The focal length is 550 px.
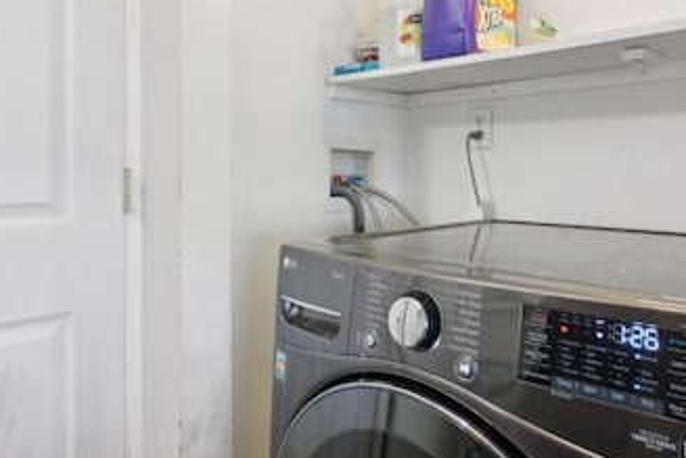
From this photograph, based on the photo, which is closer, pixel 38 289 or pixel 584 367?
pixel 584 367

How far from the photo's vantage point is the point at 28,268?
3.62ft

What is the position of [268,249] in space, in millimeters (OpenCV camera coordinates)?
(-198, 50, 1447)

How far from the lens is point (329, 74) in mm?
1543

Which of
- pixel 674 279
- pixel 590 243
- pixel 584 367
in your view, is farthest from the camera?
pixel 590 243

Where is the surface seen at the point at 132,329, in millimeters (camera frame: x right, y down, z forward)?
(-480, 223, 1259)

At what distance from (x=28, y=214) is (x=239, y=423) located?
2.38ft

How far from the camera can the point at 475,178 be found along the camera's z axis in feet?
5.33

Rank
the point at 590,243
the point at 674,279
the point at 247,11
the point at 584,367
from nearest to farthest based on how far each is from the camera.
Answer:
the point at 584,367, the point at 674,279, the point at 590,243, the point at 247,11

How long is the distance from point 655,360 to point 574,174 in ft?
3.16

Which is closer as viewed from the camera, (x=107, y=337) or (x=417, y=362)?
(x=417, y=362)

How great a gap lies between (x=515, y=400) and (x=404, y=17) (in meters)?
1.03

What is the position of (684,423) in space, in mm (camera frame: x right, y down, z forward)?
(320, 180, 548)

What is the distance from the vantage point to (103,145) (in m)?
1.18

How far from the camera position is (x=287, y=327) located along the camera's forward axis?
973 mm

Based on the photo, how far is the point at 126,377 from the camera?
127 cm

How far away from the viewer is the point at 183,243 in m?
1.11

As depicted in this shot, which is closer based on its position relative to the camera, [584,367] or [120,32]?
[584,367]

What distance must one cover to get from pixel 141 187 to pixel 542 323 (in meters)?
0.92

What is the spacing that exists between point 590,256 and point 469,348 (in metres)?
0.36

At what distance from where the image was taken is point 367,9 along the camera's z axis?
5.37ft

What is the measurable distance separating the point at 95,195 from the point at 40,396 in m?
0.42

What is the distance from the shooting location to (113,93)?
3.90ft
